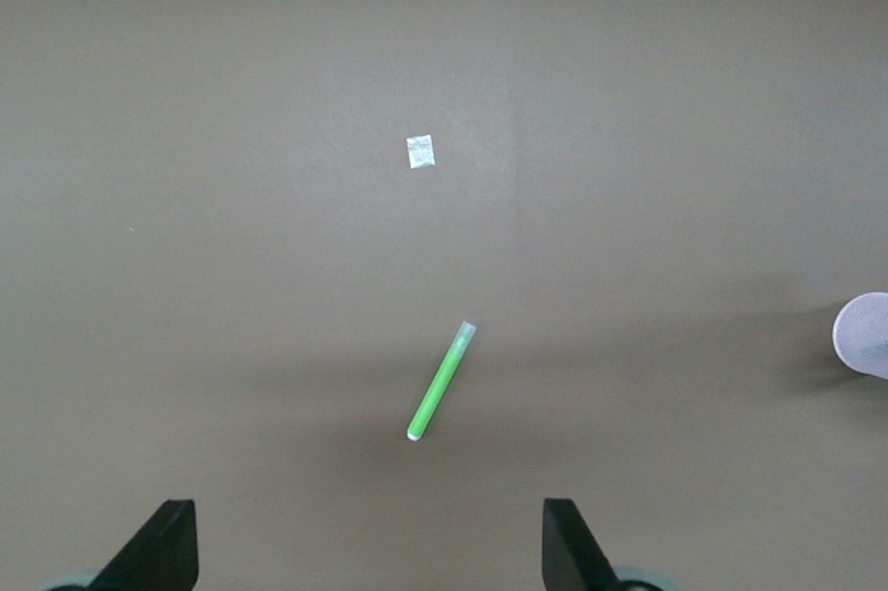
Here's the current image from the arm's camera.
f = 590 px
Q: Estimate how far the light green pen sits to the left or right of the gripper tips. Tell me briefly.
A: Laterally, the light green pen lies away from the gripper tips by 37 mm right.
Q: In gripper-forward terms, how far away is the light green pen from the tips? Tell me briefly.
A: The approach depth from the fingertips to the light green pen is about 419 mm.
